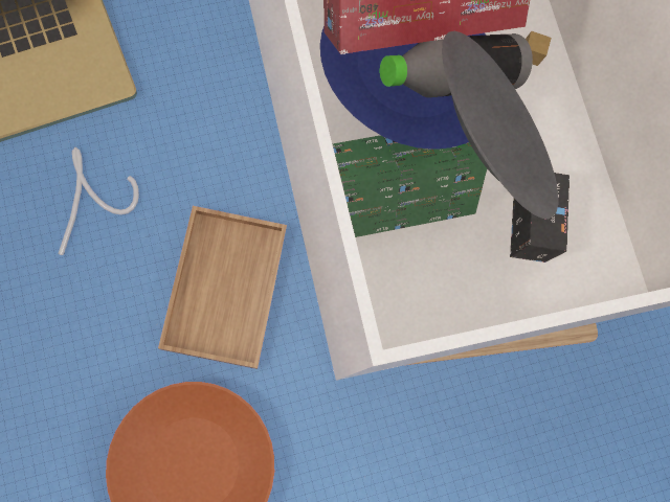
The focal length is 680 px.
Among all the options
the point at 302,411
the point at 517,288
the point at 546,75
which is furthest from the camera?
the point at 546,75

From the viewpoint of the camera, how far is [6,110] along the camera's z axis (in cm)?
76.8

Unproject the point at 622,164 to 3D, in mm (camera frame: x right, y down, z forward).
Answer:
(342, -103, 829)

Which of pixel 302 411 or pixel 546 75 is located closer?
pixel 302 411

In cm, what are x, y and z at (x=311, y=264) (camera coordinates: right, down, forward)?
(-2.7, 1.5, 76.8)

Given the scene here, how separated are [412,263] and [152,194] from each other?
1.035 ft

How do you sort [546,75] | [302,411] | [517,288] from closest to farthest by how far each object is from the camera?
[302,411]
[517,288]
[546,75]

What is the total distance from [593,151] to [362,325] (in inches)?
18.46

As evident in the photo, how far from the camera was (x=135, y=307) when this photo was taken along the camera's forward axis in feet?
2.447

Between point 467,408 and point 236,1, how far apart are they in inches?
22.48

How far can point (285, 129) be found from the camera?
2.507 ft

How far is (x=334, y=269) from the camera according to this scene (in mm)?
631

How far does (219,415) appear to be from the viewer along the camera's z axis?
72.3cm

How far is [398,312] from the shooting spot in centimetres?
78.3

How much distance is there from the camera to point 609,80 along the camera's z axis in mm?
821

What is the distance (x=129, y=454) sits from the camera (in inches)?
27.42

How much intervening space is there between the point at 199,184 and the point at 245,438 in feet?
0.969

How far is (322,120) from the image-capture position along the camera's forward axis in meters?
0.591

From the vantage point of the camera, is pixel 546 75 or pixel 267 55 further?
pixel 546 75

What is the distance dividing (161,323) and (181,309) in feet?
0.089

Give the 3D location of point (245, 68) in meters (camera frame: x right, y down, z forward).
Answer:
(-0.111, -0.226, 0.833)
